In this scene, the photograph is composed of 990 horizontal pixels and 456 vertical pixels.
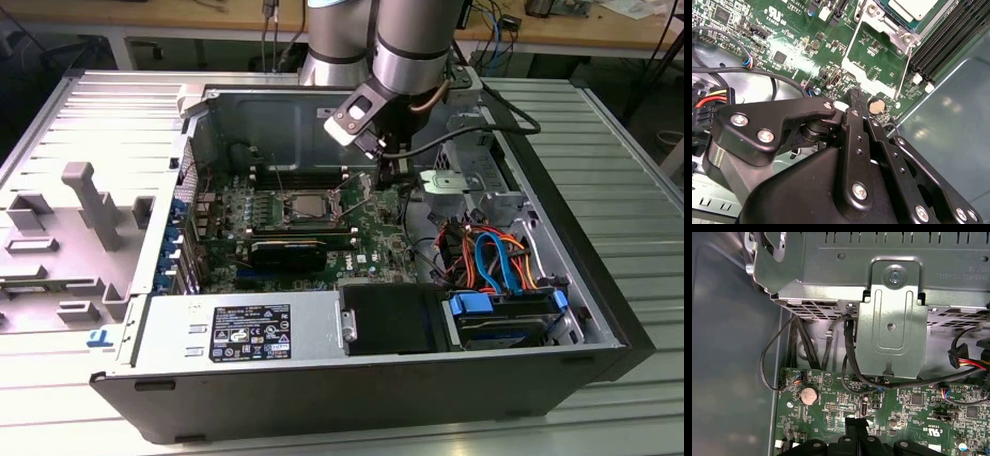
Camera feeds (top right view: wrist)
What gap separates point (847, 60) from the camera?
0.635ft

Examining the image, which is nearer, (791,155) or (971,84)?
(791,155)

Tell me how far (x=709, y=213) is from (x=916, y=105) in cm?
25.5

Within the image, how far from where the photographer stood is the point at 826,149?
0.089 metres

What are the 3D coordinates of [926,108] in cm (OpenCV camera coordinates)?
(10.1, -0.2, 21.5)

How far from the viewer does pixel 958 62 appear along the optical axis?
20.2 cm

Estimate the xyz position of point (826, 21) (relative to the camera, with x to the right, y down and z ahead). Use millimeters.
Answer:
(-13, -83, 172)

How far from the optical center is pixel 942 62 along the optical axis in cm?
20.1

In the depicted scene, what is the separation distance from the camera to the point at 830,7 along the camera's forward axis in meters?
0.155

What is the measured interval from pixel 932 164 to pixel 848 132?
0.406 ft

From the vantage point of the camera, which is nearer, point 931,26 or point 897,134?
point 931,26

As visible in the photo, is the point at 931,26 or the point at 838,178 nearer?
the point at 838,178

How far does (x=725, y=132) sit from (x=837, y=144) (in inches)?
2.33

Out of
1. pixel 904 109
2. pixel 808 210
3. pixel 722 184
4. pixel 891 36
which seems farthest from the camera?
pixel 904 109

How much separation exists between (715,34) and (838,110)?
0.460 feet

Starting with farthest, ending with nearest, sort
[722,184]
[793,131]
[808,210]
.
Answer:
[793,131] > [722,184] > [808,210]

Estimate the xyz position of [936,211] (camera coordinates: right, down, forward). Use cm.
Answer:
(4.7, 4.9, 8.9)

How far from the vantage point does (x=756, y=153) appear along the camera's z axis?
6.6cm

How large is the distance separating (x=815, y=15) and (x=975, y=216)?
7.13 inches

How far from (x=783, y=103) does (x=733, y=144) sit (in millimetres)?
35

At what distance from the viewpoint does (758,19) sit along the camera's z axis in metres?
0.166

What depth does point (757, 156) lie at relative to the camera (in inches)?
2.63

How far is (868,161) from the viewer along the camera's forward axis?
83 mm
